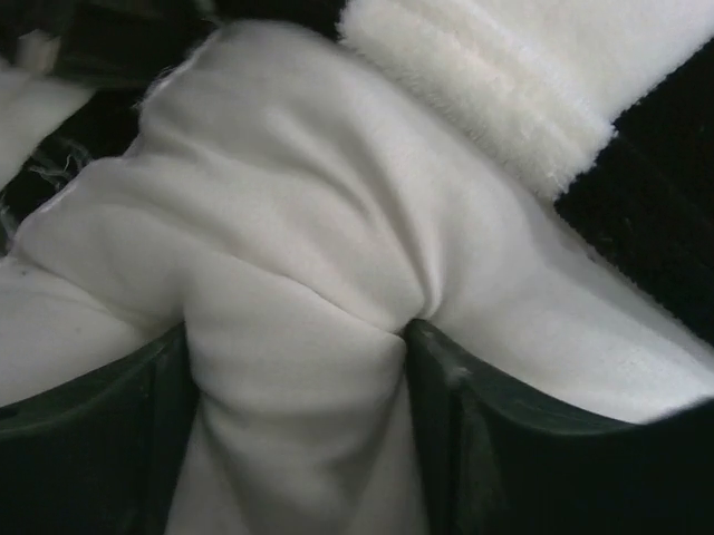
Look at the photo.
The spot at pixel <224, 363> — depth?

0.110 m

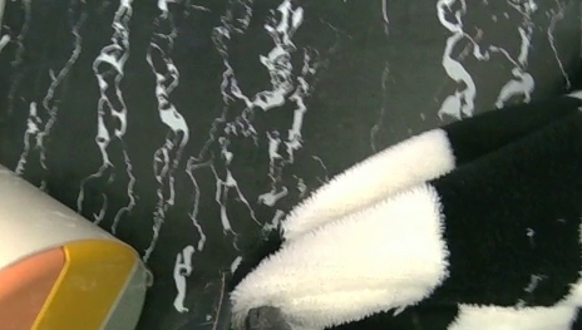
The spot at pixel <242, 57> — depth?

0.443 m

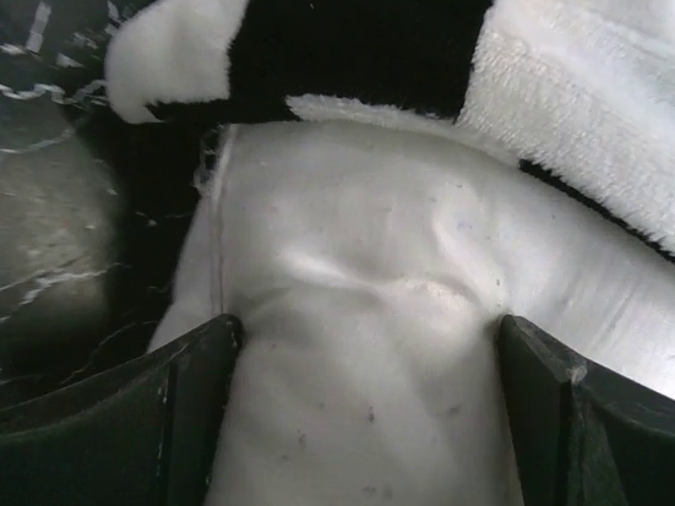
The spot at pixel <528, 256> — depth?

0.134 m

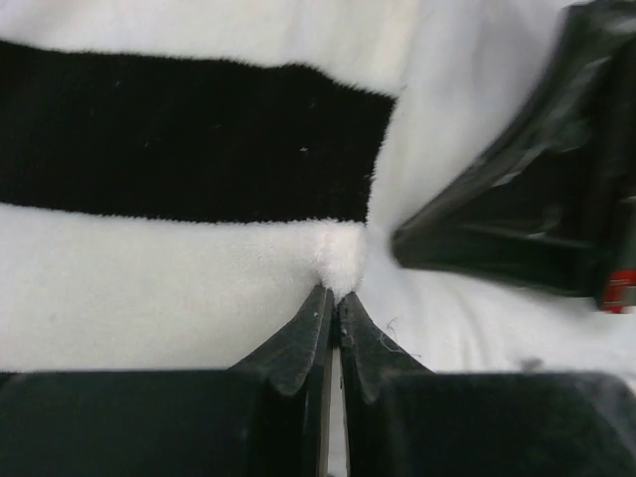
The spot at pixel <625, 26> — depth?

0.115 m

